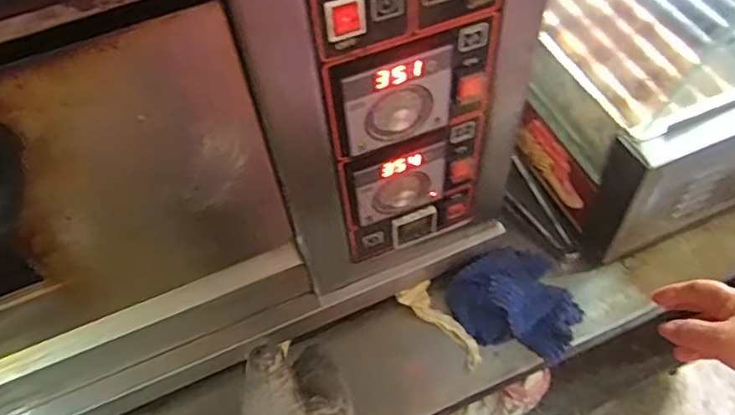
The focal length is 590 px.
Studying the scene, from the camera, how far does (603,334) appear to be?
724 millimetres

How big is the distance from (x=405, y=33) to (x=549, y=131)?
391 mm

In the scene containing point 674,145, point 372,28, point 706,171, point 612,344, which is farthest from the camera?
point 612,344

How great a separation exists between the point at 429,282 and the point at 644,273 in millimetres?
273

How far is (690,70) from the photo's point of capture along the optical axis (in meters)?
0.700

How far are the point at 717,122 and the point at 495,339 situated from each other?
347 mm

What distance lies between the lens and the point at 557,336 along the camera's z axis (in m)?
0.715

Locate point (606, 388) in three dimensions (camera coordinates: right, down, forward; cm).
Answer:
(50.0, 37.9, 124.1)

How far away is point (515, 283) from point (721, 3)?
1.459ft

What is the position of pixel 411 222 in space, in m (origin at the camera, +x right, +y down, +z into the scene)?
(0.048, 0.016, 0.643)

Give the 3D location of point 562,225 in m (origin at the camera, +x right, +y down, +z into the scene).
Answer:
(0.263, 0.025, 0.803)

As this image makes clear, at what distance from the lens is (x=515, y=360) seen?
719mm

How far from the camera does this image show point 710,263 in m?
0.754

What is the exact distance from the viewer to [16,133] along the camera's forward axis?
14.79 inches

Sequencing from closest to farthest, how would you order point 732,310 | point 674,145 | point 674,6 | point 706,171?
point 732,310, point 674,145, point 706,171, point 674,6

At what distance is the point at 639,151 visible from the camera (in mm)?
611

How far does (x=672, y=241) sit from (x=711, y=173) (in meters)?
0.126

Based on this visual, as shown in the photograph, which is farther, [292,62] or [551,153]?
[551,153]

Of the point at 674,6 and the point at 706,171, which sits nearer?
the point at 706,171

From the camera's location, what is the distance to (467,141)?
0.574 meters

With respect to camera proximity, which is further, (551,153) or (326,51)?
(551,153)

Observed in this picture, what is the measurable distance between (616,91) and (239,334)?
21.44 inches

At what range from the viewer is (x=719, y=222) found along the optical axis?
2.586 ft
